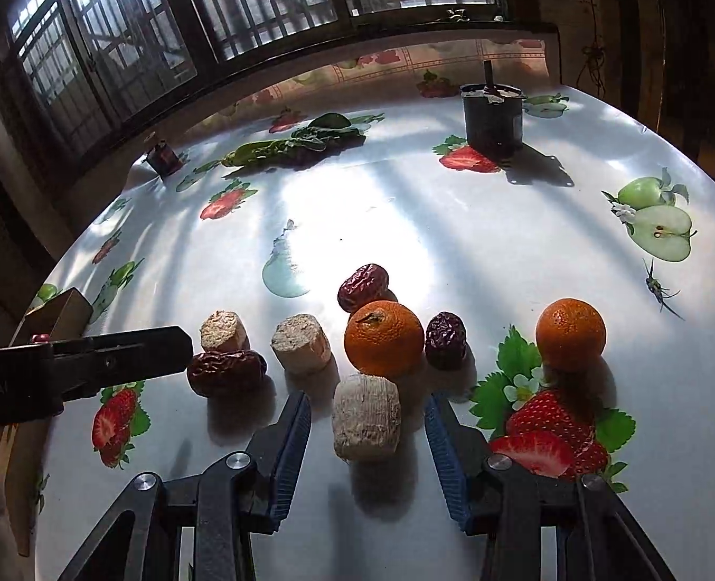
proximity winner pixel 238,289 vs pixel 216,429 ... pixel 216,429
depth at pixel 604,355 (meters) ... 0.119
measured depth of pixel 451,536 (meters) ... 0.091
pixel 115,484 camera distance (meters) ... 0.133
pixel 432,330 distance from lens (meters) ... 0.139
pixel 482,490 depth estimate (meters) ... 0.064
